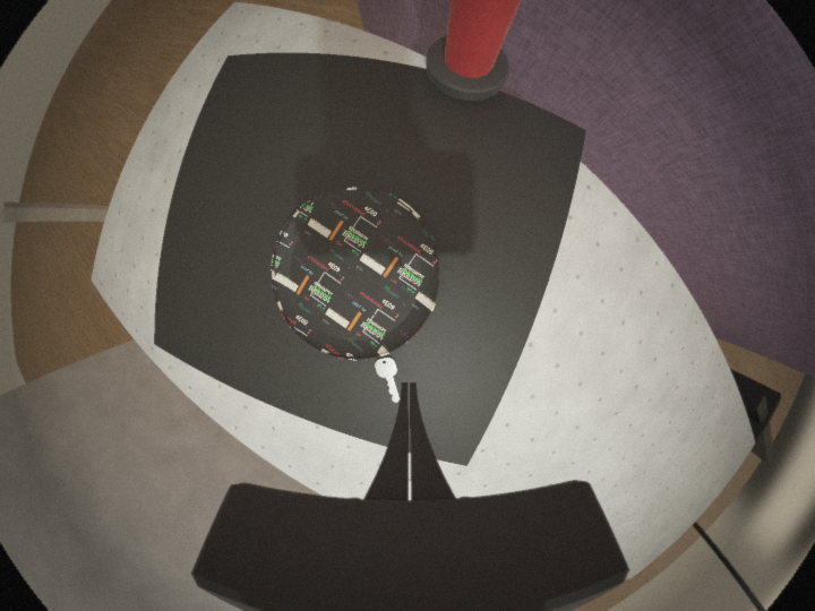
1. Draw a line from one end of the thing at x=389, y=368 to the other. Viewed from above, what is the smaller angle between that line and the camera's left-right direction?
about 76 degrees
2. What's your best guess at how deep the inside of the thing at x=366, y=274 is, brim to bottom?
about 1.0 cm
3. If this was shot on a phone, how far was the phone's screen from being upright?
about 80 degrees
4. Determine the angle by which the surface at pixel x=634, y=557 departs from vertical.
about 90 degrees
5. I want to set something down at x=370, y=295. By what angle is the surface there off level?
about 0 degrees
